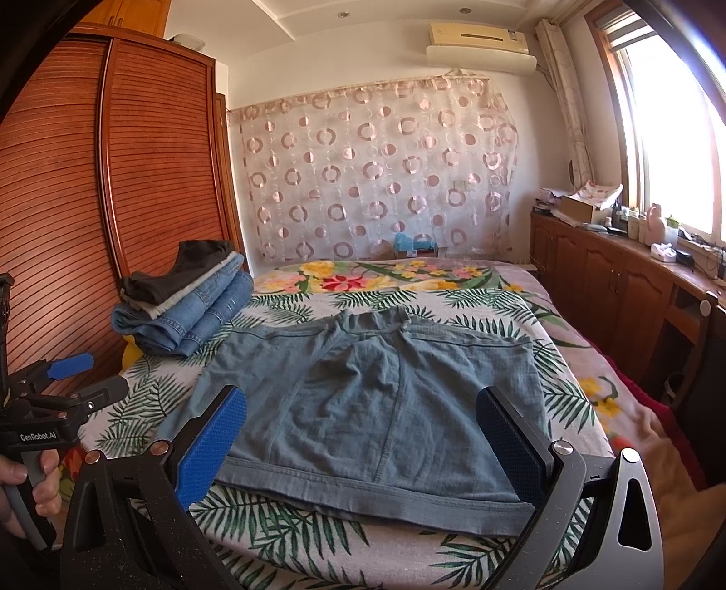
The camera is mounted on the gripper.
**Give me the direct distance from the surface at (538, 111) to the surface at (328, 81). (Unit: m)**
1.72

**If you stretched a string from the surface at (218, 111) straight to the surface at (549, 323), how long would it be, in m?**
1.84

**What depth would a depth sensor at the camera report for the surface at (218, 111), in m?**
1.16

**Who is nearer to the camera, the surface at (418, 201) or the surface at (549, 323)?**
surface at (549, 323)

